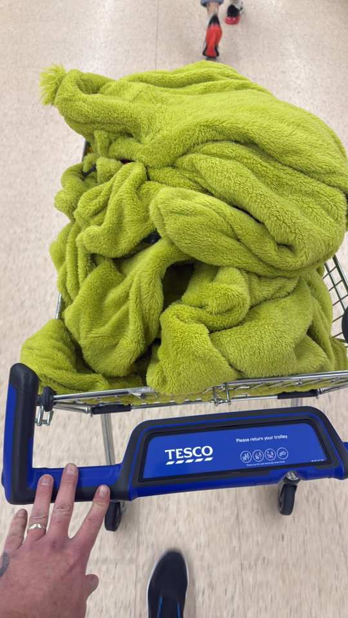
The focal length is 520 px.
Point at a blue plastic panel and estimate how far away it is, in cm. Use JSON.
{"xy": [232, 450], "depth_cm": 70.6}
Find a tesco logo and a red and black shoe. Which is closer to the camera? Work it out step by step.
Tesco logo: pixel (189, 455), depth ≈ 70.1 cm
Red and black shoe: pixel (212, 38), depth ≈ 196.7 cm
Comparison: 70.1 < 196.7
Closer to the camera: tesco logo
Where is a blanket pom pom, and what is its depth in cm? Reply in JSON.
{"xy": [51, 83], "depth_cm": 88.9}
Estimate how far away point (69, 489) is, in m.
0.673
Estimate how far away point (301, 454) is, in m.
0.706
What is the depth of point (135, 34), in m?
2.142
